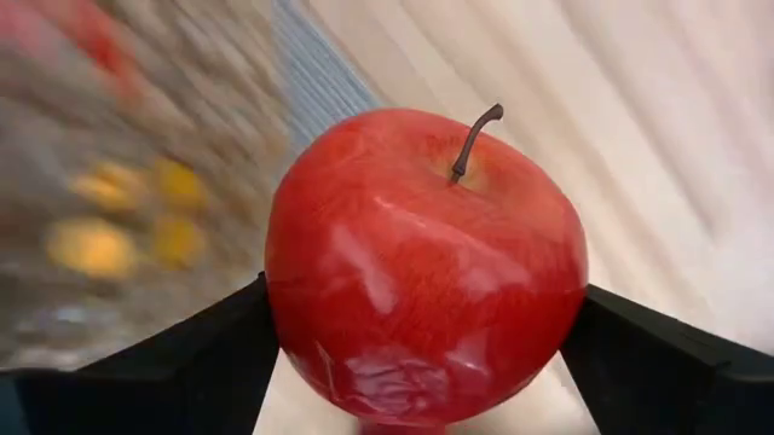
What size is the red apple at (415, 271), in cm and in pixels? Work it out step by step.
Real span ≈ 6.9 cm
Opposite edges: (279, 189), (553, 354)
Span in pixels = √((553 - 279)² + (354 - 189)²) = 320 px
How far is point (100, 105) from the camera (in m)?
0.251
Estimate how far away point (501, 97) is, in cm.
20.0
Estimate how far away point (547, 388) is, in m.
0.250
